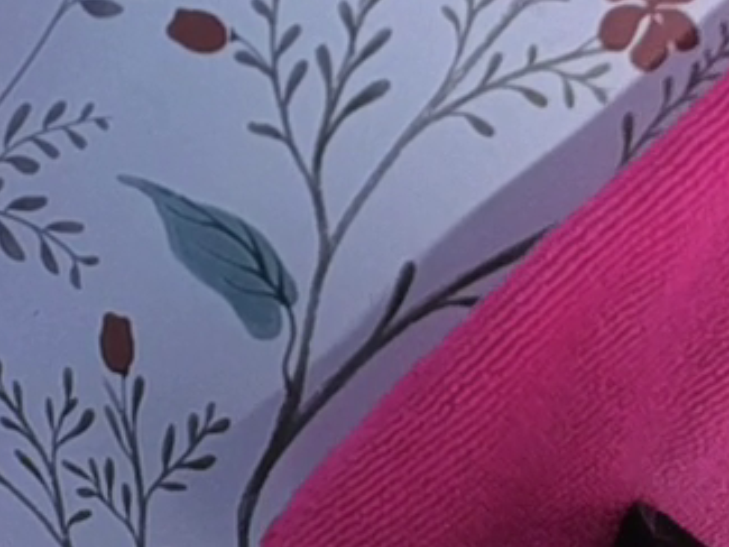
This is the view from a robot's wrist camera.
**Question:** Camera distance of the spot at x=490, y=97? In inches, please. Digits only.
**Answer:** 3.9

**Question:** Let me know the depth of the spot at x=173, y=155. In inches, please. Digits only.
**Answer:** 4.3

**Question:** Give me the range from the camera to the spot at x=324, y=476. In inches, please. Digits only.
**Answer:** 4.1

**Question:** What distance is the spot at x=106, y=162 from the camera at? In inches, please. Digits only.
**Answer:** 4.4

